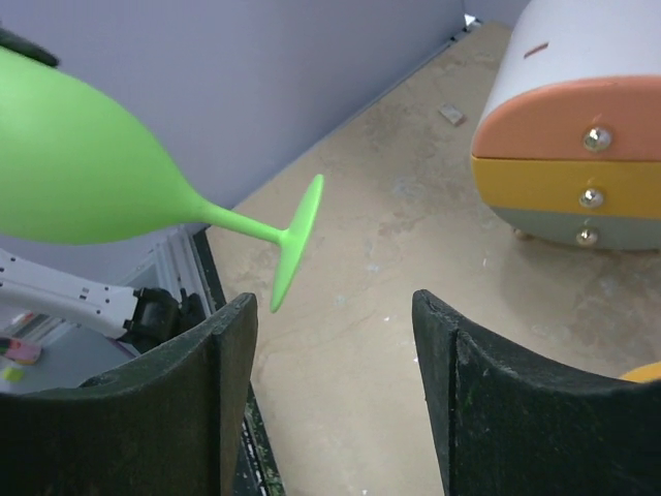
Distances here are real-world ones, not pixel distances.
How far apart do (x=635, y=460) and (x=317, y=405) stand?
0.540 meters

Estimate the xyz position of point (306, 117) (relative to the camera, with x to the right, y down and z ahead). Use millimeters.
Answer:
(-63, -276, 821)

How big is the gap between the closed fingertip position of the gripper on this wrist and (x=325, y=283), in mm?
493

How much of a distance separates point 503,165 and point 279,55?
49.6 centimetres

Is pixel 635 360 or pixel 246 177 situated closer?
pixel 635 360

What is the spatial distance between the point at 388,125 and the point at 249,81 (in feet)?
0.871

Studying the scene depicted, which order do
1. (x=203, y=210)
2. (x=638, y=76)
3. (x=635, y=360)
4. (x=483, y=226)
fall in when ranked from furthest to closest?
(x=483, y=226)
(x=635, y=360)
(x=638, y=76)
(x=203, y=210)

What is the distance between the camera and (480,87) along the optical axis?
698 mm

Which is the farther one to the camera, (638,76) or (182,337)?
(638,76)

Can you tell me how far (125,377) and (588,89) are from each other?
354 millimetres

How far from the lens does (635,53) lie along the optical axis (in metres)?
0.295

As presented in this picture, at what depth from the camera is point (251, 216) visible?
2.638ft

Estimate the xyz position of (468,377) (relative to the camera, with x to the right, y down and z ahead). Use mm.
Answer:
(28, 27, 87)

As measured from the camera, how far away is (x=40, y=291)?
503 millimetres

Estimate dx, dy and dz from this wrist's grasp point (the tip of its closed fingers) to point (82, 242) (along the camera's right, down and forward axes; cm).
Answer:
(-11.7, -2.1, 3.6)

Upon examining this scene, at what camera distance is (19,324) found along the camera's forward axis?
87.5 cm

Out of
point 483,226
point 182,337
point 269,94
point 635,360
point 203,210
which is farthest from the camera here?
point 269,94

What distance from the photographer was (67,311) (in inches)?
20.57

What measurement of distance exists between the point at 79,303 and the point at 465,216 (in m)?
0.540

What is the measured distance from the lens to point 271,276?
70.1 centimetres

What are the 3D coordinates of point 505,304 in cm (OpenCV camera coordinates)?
(20.8, 6.3, 50.0)

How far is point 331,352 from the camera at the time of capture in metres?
0.577

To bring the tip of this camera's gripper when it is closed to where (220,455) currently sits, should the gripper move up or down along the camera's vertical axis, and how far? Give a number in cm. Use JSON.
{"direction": "down", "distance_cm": 3.3}

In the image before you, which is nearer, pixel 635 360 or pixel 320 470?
pixel 635 360

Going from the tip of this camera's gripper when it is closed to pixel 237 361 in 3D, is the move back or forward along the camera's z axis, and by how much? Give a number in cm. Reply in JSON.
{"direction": "back", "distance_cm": 3.5}

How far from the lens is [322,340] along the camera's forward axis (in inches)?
23.30

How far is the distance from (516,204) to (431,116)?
1.097ft
